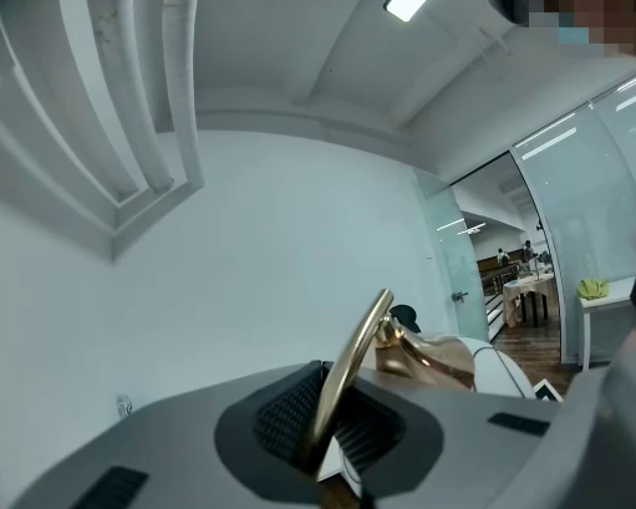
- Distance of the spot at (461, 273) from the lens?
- 163.6 cm
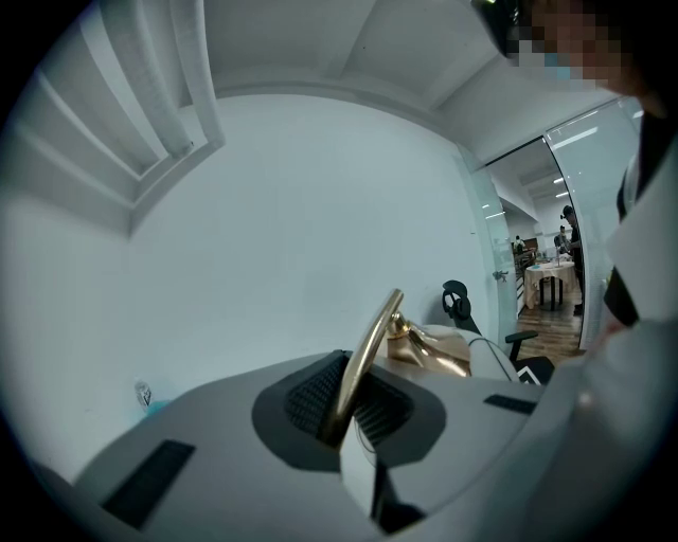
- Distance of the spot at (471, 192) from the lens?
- 121.8 cm
